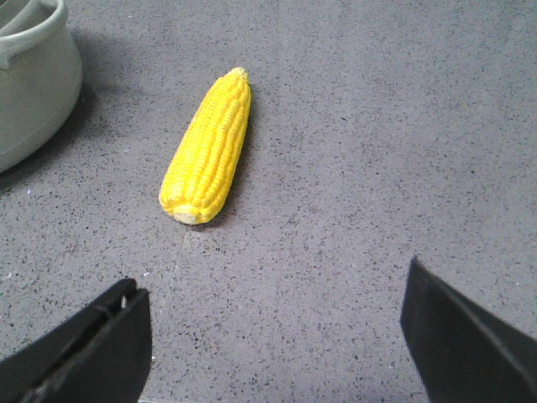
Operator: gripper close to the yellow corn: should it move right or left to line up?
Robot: left
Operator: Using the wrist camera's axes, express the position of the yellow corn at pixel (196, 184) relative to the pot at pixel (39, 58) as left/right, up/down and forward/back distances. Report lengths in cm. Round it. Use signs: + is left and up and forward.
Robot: (-13, -10, -3)
